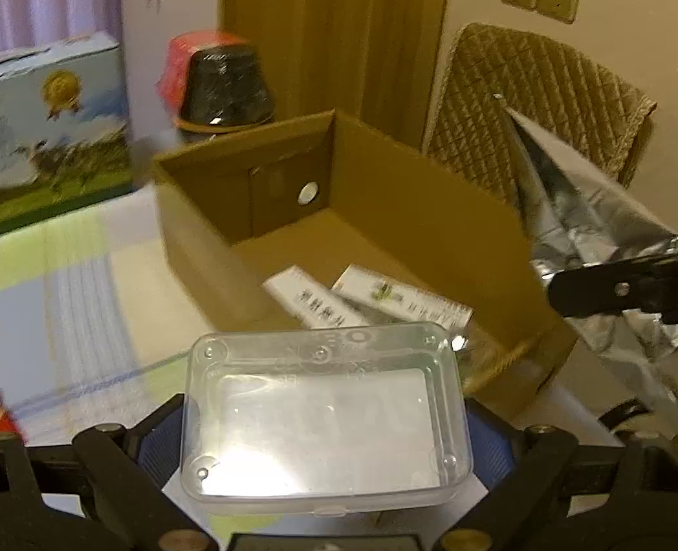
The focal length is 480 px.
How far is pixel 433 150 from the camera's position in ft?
3.247

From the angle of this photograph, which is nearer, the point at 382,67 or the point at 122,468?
the point at 122,468

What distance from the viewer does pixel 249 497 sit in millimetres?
117

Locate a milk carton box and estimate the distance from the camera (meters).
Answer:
(17, 147), 0.457 meters

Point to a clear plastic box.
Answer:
(325,416)

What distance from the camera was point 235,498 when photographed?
0.117 metres

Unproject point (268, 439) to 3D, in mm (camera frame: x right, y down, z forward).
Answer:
(-19, 45, 128)

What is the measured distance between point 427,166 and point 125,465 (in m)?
0.398

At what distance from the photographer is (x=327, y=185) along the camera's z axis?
566 mm

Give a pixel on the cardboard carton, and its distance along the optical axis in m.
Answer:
[354,237], 0.553 m

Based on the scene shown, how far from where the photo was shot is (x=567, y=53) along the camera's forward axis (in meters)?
0.692

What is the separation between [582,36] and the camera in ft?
2.284

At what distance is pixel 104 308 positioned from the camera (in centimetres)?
43.4

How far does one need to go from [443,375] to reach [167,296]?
375 millimetres

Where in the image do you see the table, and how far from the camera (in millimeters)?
[30, 291], 439 millimeters

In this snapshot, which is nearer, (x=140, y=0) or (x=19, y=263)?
(x=19, y=263)

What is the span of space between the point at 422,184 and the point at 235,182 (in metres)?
0.185

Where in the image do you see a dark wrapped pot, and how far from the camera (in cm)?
[222,86], 53.3 cm

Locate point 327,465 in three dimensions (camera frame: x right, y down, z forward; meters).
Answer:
(-0.003, 0.051, 0.124)

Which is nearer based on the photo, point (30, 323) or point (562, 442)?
point (562, 442)

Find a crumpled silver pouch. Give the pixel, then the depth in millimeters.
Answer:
(601, 237), 175 millimeters

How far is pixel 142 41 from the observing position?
3.547 feet

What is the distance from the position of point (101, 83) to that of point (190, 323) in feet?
0.994
